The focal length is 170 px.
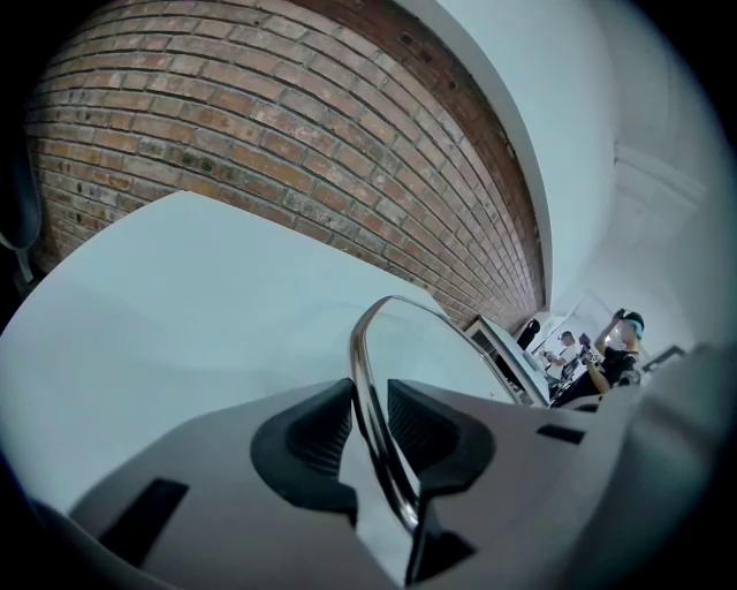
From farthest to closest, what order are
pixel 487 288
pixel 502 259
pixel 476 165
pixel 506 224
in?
pixel 487 288 → pixel 502 259 → pixel 506 224 → pixel 476 165

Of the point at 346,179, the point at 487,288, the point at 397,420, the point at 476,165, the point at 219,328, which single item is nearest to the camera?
the point at 397,420

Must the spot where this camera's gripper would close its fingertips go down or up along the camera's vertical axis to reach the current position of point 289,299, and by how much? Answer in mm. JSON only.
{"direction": "up", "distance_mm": 49}

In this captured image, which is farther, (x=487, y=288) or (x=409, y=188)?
(x=487, y=288)

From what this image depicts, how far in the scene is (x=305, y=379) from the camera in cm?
14.7

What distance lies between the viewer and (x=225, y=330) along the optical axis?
13.2cm

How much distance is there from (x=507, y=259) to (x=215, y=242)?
1.351m

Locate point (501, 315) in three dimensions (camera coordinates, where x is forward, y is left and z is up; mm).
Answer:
(1517, -1352, -201)

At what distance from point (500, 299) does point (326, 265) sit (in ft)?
4.928

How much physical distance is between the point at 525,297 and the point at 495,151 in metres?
1.683

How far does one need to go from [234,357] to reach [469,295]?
1.204 metres

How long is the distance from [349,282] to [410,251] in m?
0.413

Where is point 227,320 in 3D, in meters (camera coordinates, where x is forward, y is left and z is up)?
(0.139, 0.134, -0.024)

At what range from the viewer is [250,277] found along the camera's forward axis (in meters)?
0.200

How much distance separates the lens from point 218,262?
0.181 meters

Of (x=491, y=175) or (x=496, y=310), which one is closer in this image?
(x=491, y=175)

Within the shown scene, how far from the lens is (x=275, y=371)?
13.5 centimetres

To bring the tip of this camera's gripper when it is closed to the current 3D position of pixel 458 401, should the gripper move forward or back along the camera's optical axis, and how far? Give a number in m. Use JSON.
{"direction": "back", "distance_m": 0.045}

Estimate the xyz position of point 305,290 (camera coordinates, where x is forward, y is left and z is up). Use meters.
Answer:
(0.251, 0.093, 0.007)

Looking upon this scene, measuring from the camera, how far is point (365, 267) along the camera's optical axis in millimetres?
483

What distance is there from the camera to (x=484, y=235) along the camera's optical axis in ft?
2.449

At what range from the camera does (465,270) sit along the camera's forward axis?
0.869 meters

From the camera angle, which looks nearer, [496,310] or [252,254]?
[252,254]

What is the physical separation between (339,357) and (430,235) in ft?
2.057

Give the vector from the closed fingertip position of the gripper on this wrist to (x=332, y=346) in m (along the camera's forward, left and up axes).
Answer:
(0.089, 0.051, -0.007)

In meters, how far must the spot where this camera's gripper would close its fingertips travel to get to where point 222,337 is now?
0.138

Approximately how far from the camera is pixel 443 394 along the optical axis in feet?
0.242
